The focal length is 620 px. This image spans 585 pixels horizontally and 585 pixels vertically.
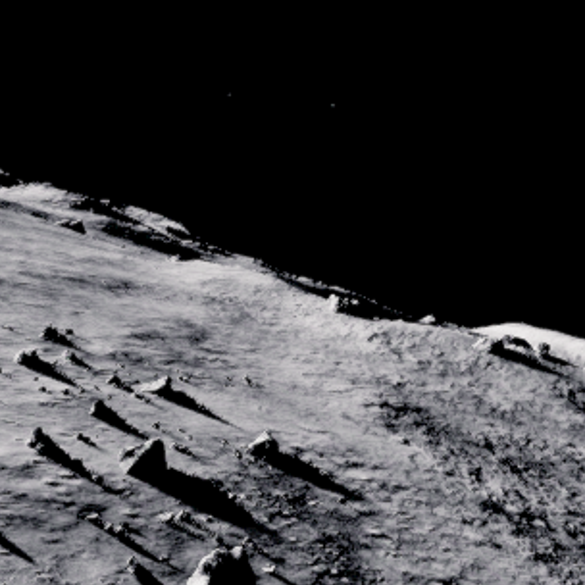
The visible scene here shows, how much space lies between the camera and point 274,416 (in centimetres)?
3407

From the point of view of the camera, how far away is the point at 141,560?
42.1ft

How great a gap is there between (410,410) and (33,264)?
4527cm

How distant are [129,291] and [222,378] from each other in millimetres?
36013

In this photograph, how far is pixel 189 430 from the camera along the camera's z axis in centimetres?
2556

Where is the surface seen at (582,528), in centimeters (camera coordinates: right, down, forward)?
(1482, 1257, 3384)

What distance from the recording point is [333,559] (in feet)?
58.2

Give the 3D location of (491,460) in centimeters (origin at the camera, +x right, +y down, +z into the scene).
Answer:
(1330, 1186, 4393)

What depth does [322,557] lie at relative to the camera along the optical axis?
1751 cm

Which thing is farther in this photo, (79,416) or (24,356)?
(24,356)

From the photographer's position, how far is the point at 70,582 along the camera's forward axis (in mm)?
10563

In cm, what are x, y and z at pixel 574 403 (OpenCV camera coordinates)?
(3054, 1292, 7336)

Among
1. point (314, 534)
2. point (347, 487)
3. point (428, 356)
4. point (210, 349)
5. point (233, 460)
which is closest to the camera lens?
point (314, 534)

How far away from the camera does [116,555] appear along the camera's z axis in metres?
12.6

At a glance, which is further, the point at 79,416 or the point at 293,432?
the point at 293,432

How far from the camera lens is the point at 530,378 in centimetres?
7806

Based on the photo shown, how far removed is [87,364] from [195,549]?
18.8 m

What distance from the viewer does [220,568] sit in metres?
12.8

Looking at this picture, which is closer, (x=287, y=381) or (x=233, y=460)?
(x=233, y=460)

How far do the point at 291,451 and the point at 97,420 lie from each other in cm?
968

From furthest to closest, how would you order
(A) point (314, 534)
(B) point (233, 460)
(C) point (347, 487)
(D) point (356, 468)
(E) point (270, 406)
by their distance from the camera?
(E) point (270, 406) > (D) point (356, 468) > (C) point (347, 487) > (B) point (233, 460) > (A) point (314, 534)

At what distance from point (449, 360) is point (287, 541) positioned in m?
62.3

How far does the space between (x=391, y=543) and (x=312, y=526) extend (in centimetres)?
306
